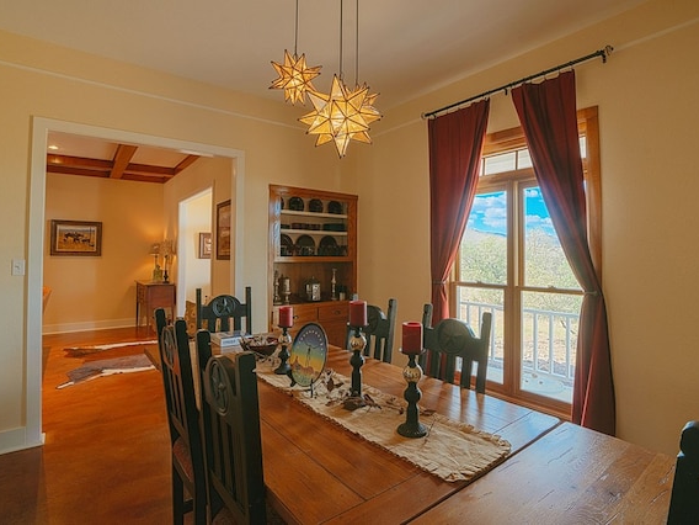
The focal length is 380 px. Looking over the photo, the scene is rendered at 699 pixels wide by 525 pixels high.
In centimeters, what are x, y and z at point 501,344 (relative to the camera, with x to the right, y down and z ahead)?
(128, 69, 312)

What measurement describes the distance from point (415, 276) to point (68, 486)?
2.92 m

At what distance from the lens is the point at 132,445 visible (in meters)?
2.75

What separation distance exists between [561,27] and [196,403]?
10.2 ft

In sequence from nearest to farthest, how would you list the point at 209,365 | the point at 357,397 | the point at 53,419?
the point at 209,365 → the point at 357,397 → the point at 53,419

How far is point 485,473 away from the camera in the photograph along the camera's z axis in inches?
41.0

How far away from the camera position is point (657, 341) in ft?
7.14

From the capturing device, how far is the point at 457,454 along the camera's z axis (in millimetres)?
1127

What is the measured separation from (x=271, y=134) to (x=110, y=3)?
63.7 inches

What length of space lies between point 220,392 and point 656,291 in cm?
246

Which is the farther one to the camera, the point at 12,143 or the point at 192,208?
the point at 192,208

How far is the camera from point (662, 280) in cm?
216

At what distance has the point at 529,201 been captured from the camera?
2900 millimetres

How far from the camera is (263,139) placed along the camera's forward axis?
3748 mm

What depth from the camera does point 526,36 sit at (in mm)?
2619

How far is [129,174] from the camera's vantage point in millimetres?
6821

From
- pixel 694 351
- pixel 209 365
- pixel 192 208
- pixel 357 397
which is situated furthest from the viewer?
pixel 192 208

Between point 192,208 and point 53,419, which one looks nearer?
point 53,419

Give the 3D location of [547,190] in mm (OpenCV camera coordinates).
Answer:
(1367, -498, 2561)

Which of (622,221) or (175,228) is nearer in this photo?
(622,221)

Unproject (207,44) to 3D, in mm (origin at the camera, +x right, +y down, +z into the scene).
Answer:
(-1051, -1612, 2826)

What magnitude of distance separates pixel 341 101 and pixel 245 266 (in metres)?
2.16

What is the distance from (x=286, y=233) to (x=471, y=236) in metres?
1.93
